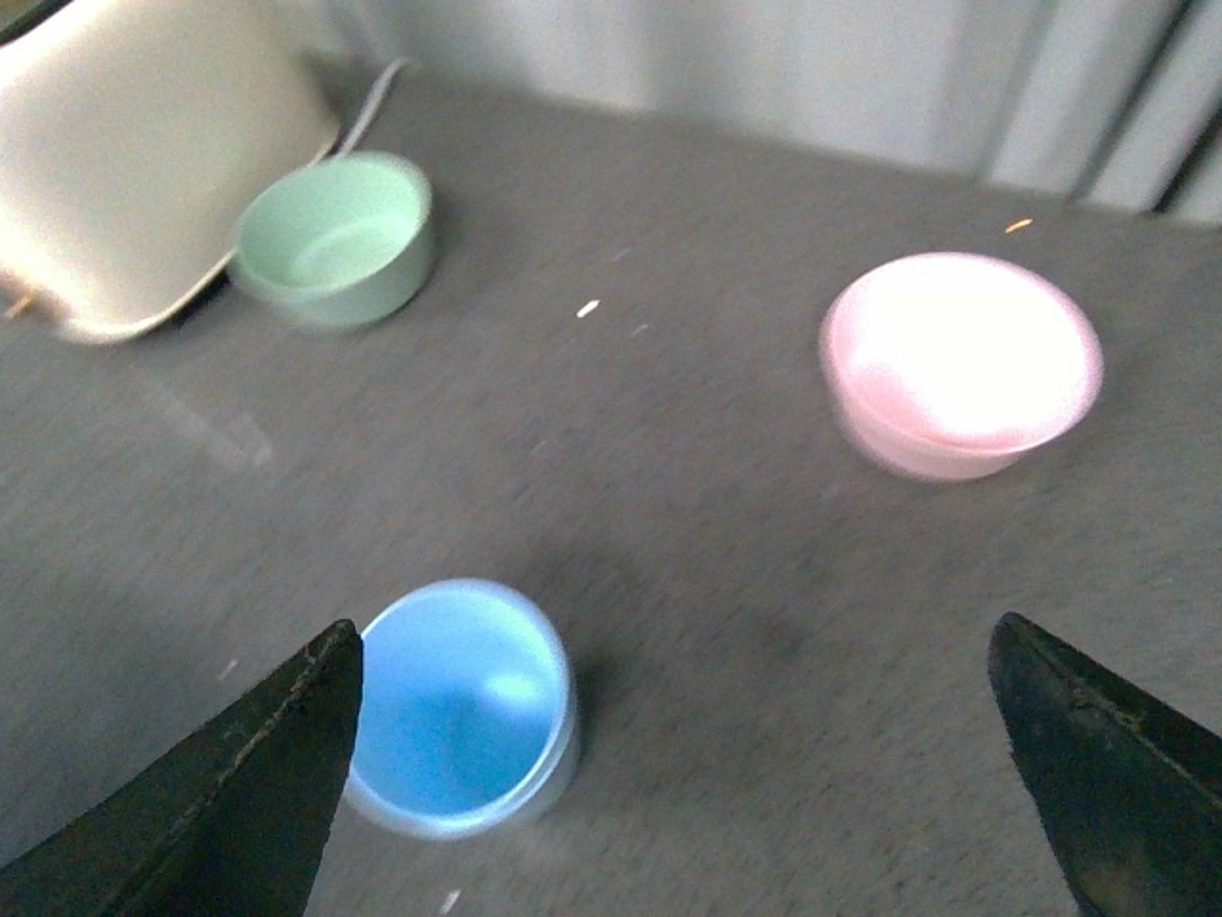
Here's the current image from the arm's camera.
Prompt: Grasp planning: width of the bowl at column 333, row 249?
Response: approximately 120 mm

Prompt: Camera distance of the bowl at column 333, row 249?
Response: approximately 503 mm

